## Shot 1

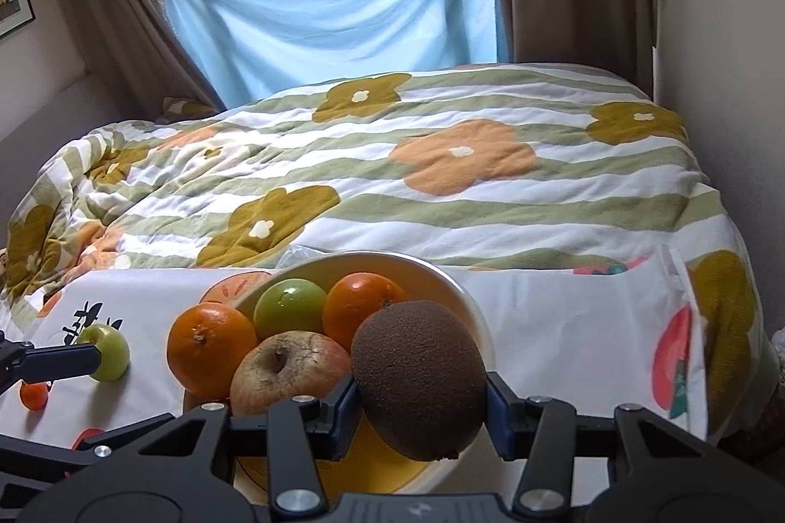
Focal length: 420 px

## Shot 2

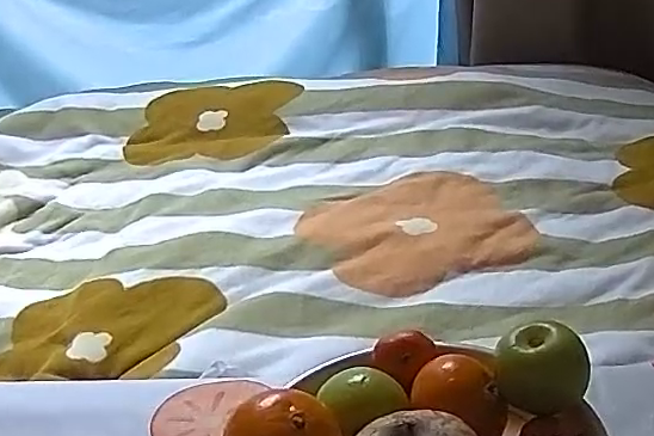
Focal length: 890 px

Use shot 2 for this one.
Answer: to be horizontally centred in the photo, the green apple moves left.
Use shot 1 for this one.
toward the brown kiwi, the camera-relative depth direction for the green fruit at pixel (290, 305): closer
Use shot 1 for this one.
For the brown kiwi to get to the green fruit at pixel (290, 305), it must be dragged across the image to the left.
